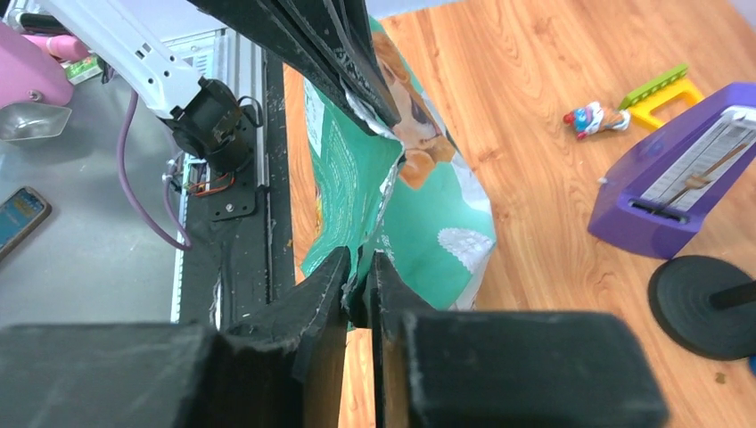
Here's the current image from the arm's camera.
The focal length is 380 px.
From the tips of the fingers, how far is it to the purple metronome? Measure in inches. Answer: ~14.4 inches
